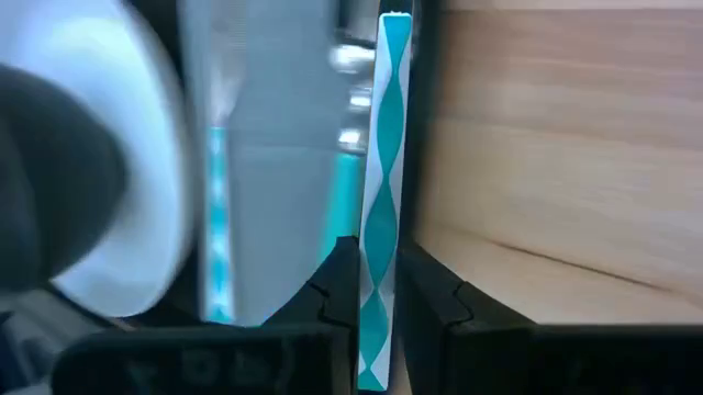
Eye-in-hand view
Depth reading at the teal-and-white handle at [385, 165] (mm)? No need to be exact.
96
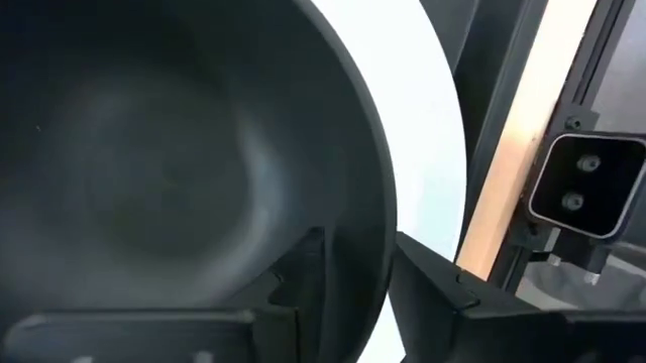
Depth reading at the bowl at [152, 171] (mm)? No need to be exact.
136
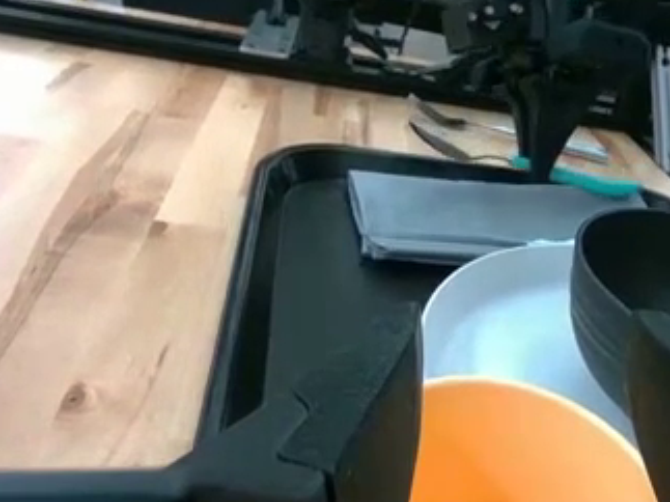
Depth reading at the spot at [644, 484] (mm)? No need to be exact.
174
